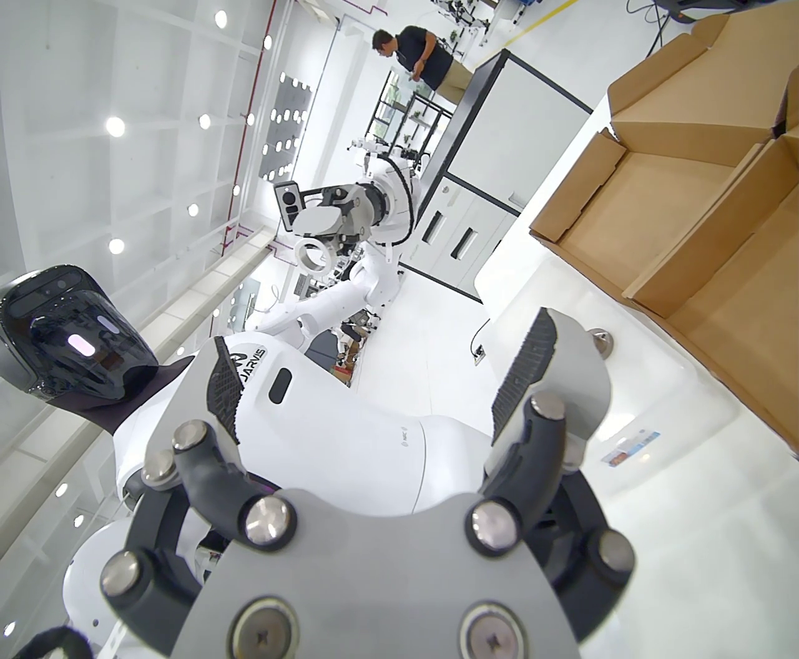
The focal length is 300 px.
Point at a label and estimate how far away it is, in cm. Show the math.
Location: (628, 447)
Edge pixels: (605, 462), (650, 431)
Size in the image = √((650 − 605)² + (462 − 431)²) = 55 px
True size ≈ 6.6 cm
Distance = focal length × true size / size in the image = 300 × 6.6 / 55 = 36.0 cm
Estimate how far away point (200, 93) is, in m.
4.814
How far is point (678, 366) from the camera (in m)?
0.323
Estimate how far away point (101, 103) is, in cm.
348.8
